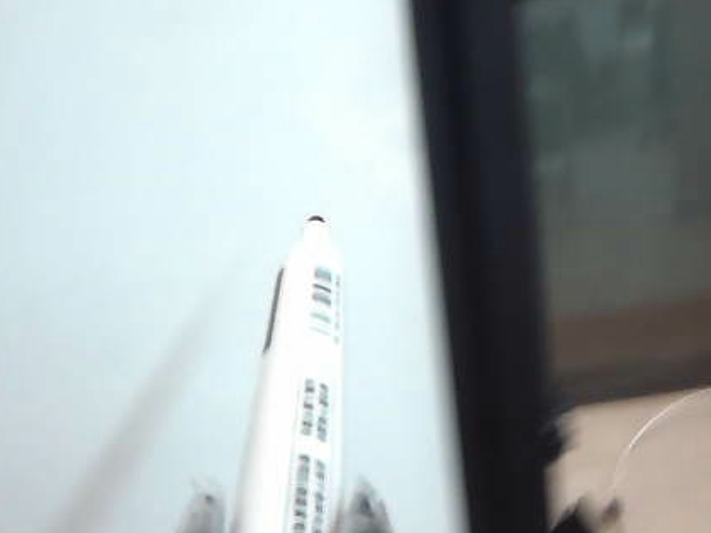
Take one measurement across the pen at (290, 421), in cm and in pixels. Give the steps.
Real size: about 1.3 cm
Endpoints: (253, 416), (340, 428)
Size in the image = sqrt((340 - 253)^2 + (428 - 416)^2) = 88 px
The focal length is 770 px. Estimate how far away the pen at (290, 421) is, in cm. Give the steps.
Distance from the camera = focal length * real size / size in the image = 770 * 1.3 / 88 = 11.4 cm
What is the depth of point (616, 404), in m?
2.178
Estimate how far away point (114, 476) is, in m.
0.291
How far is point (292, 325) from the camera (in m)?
0.131
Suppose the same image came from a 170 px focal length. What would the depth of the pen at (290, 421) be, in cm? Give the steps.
Distance from the camera = focal length * real size / size in the image = 170 * 1.3 / 88 = 2.5 cm
